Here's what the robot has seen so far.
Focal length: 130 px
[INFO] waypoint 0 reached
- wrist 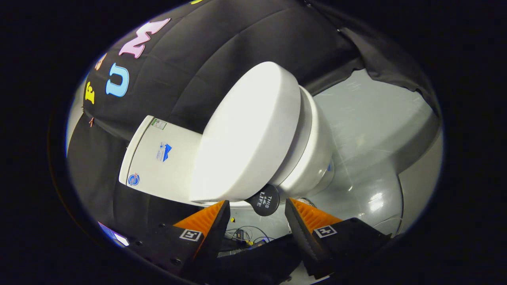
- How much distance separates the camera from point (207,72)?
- 50.4 cm.
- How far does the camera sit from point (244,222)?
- 59.2 cm.
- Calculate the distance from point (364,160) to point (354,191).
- 12.0 cm.
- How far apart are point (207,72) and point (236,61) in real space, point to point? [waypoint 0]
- 15.5 cm.
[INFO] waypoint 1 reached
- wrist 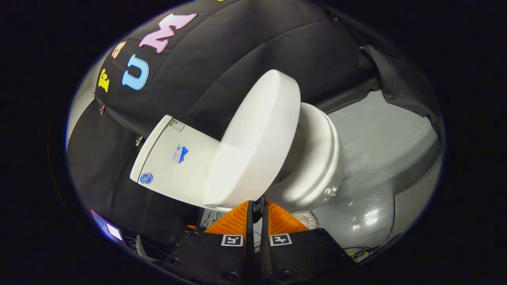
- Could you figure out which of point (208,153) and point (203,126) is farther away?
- Point (203,126).
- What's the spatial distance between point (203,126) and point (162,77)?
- 49.4 cm.
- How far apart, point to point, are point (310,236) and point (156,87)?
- 98.5 cm.
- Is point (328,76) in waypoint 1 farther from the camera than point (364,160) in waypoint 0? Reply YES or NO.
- YES.
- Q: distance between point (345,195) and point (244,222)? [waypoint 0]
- 53.1 cm.
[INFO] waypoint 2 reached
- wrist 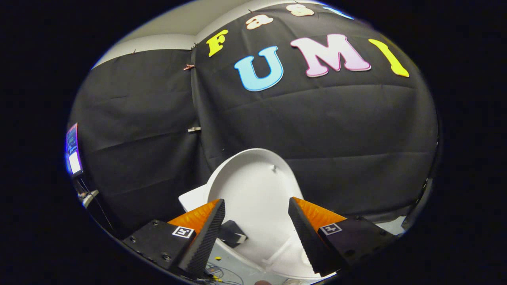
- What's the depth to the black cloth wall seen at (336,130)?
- 51.5 cm.
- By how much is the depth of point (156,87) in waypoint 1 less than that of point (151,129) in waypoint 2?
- 14.9 cm.
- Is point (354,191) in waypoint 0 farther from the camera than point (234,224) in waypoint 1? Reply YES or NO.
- YES.
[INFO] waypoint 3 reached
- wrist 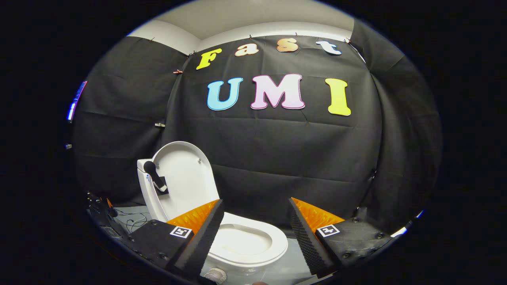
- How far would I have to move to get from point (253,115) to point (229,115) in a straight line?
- 18.3 cm.
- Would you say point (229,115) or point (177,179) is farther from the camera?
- Point (229,115).
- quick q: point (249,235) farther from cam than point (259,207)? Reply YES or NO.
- NO.
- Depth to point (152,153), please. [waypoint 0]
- 36.3 cm.
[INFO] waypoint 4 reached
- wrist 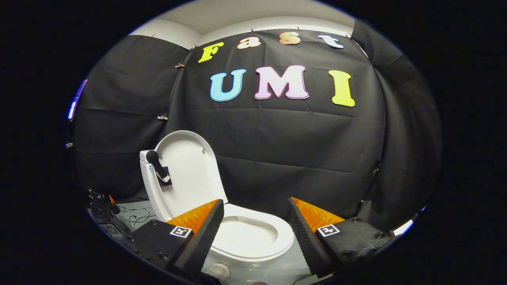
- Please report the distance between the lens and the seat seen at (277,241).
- 33.4 cm.
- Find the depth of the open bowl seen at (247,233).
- 47.5 cm.
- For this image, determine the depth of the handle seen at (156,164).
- 35.1 cm.
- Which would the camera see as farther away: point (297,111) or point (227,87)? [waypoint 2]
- Point (227,87).
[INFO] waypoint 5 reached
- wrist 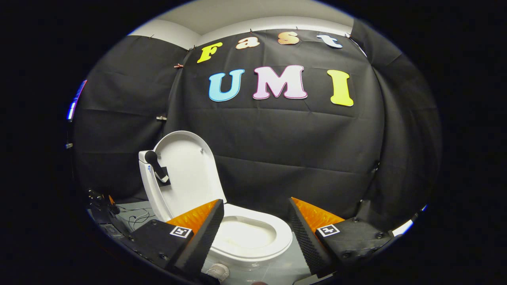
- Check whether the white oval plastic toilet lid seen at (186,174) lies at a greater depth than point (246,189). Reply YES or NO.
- NO.
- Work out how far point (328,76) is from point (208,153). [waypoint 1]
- 71.6 cm.
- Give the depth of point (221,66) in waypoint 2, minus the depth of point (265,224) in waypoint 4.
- 30.5 cm.
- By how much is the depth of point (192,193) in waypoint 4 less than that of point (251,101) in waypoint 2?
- 24.8 cm.
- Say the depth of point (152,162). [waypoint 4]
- 33.9 cm.
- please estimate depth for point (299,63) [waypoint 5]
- 74.0 cm.
